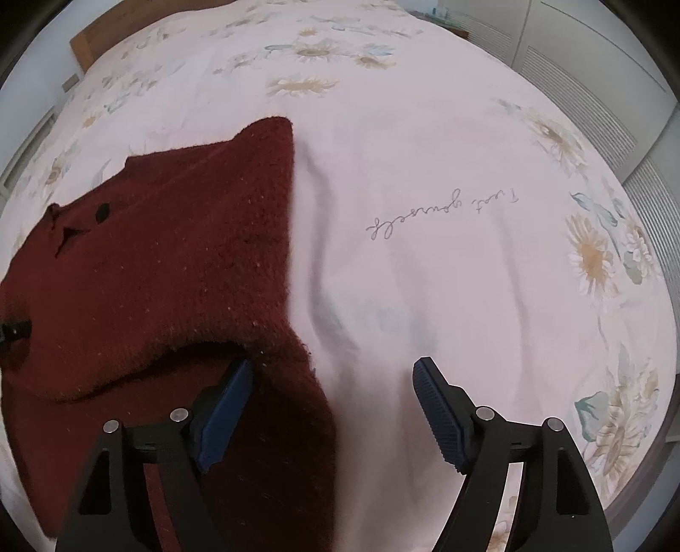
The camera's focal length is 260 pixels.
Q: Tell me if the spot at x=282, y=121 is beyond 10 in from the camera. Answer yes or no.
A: No.
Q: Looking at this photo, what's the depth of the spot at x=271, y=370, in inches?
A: About 4.5 in.
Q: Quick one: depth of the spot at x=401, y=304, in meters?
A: About 0.139 m.
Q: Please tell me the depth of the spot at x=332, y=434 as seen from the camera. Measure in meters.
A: About 0.113 m.
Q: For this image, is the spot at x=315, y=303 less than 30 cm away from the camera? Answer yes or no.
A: Yes.
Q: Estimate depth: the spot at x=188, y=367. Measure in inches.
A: About 4.8 in.
